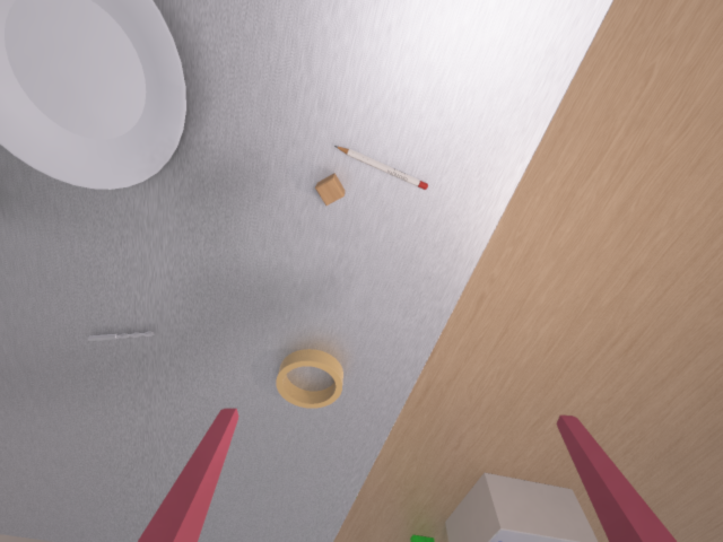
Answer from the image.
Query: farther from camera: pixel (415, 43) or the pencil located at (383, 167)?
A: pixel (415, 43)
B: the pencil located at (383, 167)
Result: B
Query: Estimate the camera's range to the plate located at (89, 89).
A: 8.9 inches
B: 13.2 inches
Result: B
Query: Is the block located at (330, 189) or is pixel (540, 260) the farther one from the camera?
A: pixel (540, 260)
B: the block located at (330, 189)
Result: A
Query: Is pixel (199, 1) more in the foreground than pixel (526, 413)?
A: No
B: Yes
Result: B
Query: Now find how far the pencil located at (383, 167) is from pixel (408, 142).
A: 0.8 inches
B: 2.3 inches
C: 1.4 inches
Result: C
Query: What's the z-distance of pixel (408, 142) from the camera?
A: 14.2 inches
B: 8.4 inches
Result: A
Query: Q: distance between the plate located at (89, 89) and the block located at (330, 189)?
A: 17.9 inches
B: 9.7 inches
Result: B
